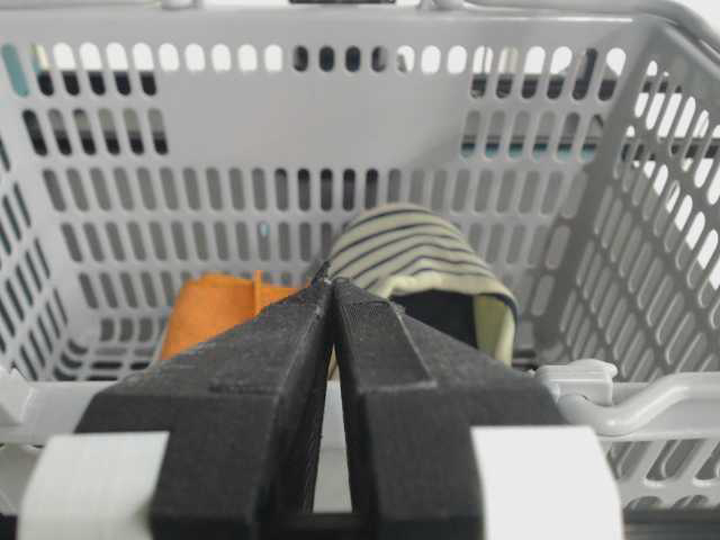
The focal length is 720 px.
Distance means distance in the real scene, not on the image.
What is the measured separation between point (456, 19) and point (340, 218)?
5.92 inches

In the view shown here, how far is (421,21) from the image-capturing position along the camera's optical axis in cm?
37.0

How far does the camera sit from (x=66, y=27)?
0.363 metres

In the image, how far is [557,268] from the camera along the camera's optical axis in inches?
20.29

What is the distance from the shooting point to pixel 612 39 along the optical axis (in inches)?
15.18

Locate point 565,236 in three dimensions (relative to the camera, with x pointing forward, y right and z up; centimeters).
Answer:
(49.7, 15.2, 2.0)

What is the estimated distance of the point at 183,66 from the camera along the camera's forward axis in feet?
1.255

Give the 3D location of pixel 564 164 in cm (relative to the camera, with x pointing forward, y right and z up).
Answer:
(45.6, 13.8, 6.4)

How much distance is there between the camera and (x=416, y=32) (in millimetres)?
376

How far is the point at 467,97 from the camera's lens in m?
0.409

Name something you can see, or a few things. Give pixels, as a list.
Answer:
- slipper [416, 254]

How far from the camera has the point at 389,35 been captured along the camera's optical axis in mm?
376
